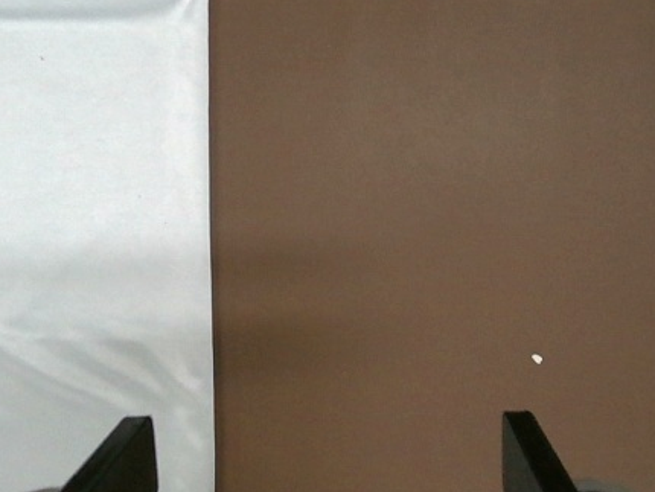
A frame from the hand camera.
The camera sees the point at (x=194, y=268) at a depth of 55 cm.
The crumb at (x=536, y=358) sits 55 cm from the camera.
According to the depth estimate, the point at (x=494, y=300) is 55 cm from the camera.
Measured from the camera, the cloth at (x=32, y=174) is 54 cm away.
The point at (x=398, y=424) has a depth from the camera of 56 cm.
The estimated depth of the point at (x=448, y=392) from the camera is 56 cm.
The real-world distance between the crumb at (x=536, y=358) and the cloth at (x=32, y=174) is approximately 49 cm.
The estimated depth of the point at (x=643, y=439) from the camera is 56 cm.
